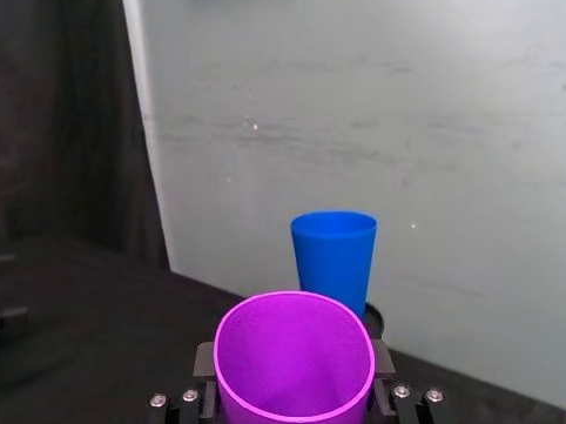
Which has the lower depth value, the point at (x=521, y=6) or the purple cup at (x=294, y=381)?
purple cup at (x=294, y=381)
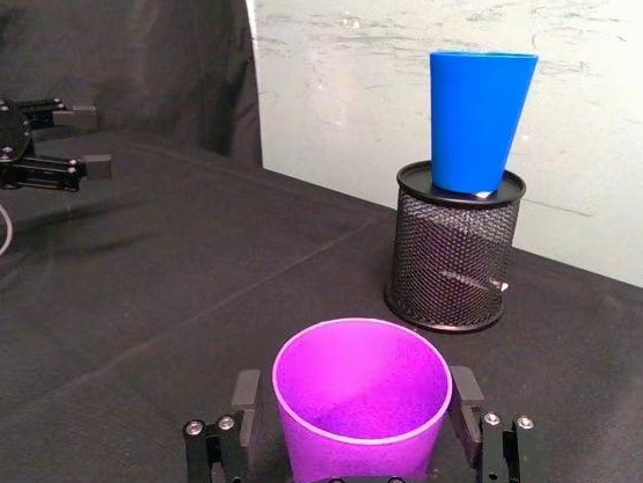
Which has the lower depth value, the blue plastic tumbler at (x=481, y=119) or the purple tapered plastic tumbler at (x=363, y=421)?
purple tapered plastic tumbler
